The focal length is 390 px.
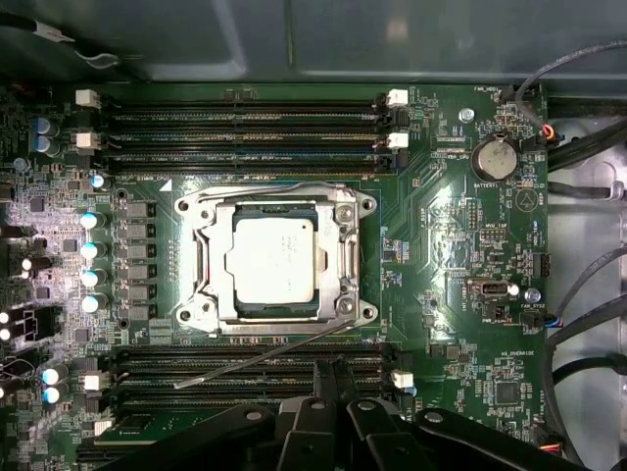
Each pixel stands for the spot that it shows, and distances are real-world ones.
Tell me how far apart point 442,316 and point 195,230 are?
5.29 inches

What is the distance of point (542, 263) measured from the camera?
20.0 centimetres

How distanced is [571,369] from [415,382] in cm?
8.6

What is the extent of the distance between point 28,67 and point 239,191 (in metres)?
0.112

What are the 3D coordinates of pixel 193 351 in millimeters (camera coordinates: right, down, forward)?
(-60, 56, 198)

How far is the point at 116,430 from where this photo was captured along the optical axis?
18.1cm

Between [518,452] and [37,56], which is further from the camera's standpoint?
[37,56]

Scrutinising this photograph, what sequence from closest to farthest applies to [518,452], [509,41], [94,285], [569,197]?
[518,452] → [509,41] → [94,285] → [569,197]

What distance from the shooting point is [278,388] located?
0.198 metres

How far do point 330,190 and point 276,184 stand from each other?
0.090 feet

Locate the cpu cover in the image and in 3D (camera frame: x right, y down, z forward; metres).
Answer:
[345,257], at (0.017, 0.007, 0.195)

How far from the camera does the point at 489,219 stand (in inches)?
7.99

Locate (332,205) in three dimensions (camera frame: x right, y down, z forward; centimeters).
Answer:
(1.0, -1.9, 19.3)

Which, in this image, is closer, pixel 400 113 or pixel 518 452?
pixel 518 452

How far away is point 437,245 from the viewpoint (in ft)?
0.664

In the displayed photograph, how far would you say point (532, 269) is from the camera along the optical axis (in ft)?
0.670

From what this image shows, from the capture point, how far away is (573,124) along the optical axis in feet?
0.718

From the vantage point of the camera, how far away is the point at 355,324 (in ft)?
0.658
